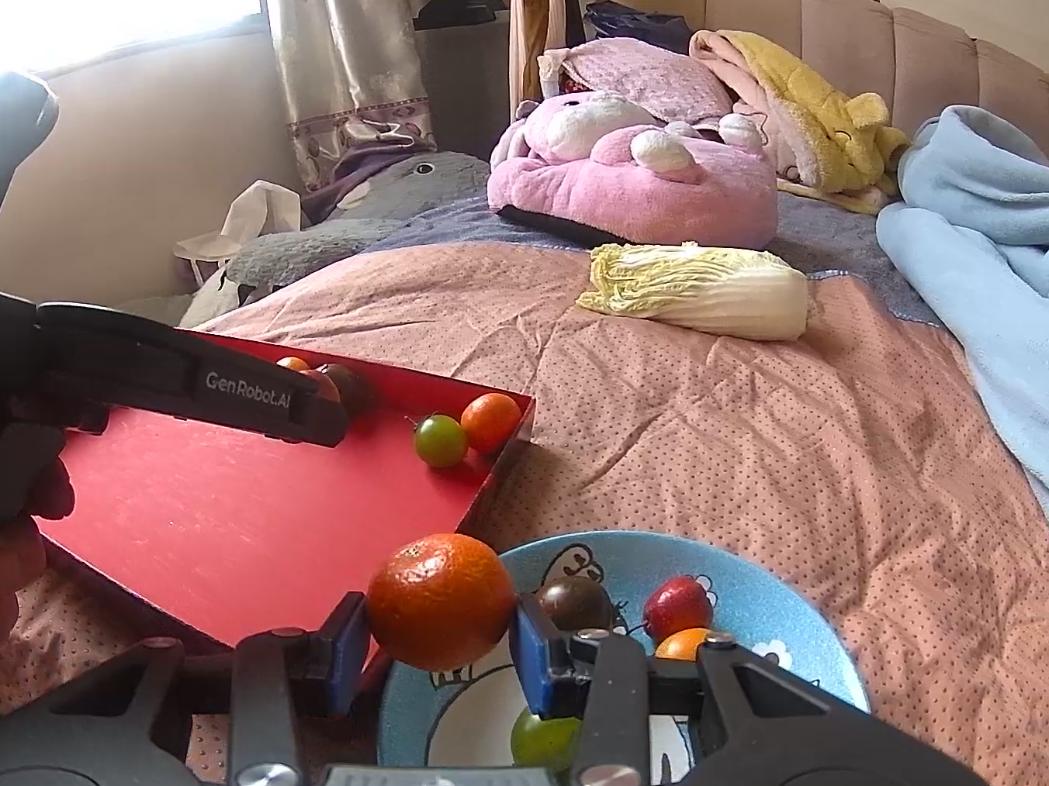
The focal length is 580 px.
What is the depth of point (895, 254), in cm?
57.0
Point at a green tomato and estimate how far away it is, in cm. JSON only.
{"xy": [439, 438], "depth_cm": 34.3}
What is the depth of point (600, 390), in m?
0.402
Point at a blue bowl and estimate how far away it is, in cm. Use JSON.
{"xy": [456, 718], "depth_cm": 22.7}
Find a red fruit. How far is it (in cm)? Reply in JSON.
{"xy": [680, 606], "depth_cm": 23.6}
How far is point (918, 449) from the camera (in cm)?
32.0
